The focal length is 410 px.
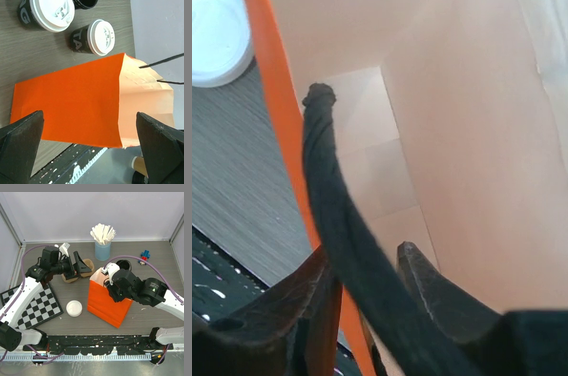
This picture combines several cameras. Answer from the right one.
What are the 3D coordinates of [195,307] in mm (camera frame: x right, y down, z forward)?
(-180, 117, 397)

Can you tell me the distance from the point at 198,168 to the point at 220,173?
0.83 inches

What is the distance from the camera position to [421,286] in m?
0.098

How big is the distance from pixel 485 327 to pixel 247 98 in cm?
36.3

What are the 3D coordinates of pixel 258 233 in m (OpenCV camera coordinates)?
(-0.117, 0.044, 0.396)

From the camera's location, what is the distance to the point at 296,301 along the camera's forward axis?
0.285 feet

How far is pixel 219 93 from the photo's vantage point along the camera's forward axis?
385mm

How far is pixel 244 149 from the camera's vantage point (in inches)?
15.35

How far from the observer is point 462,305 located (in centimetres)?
8.6

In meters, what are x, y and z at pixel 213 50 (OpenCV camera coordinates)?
(-0.142, -0.117, 0.352)

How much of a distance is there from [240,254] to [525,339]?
39.4cm

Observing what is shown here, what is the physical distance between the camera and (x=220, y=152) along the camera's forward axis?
38.9 centimetres

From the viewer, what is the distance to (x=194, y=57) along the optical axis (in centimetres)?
35.1

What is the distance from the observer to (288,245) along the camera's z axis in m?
0.398

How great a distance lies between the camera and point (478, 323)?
0.243 ft
